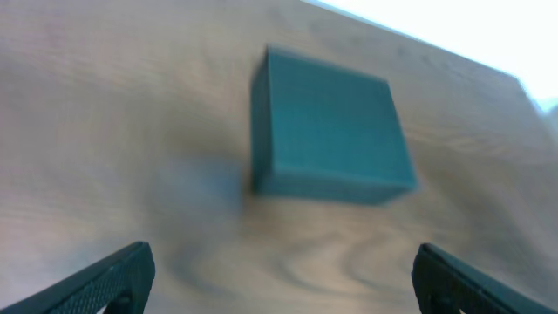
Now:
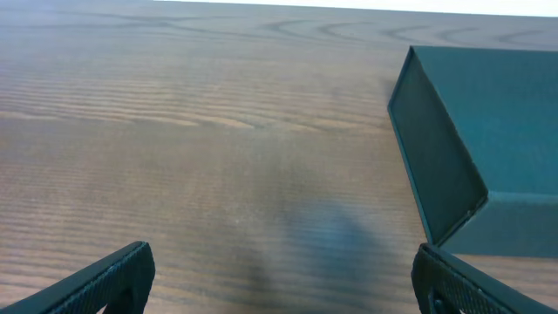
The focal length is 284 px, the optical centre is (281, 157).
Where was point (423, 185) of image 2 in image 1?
[255, 152]
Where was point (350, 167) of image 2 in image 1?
[210, 133]
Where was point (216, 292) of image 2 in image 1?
[91, 220]
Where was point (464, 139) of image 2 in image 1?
[274, 130]
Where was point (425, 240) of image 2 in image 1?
[250, 188]
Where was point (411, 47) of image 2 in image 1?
[267, 49]
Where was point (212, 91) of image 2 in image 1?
[91, 42]
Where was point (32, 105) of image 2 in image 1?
out of view
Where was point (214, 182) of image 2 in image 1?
[92, 135]
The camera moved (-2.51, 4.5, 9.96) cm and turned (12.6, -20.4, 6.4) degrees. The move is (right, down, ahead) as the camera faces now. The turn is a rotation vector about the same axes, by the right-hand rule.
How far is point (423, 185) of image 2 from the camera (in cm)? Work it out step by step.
Same point in image 1: (255, 152)
Lens distortion: small
With the camera's turn undone = (255, 152) rotated by (-12.6, 20.4, -6.4) degrees = (362, 214)
Parallax in x = 362 − 423 = -61 px
Pixels from centre = 362 − 281 = 81 px
Depth = (focal length × move right − pixels from centre × move ahead) / parallax = (284 × (-2.51) − 81 × 9.96) / (-61) = (-712.84 − 806.76) / (-61) = -1519.6 / (-61) = 24.9 cm
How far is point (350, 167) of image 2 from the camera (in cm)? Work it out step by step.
Same point in image 1: (210, 133)
Lens distortion: small
With the camera's turn undone = (210, 133) rotated by (-12.6, 20.4, -6.4) degrees = (314, 198)
Parallax in x = 314 − 350 = -36 px
Pixels from centre = 314 − 281 = 33 px
Depth = (focal length × move right − pixels from centre × move ahead) / parallax = (284 × (-2.51) − 33 × 9.96) / (-36) = (-712.84 − 328.68) / (-36) = -1041.52 / (-36) = 28.9 cm
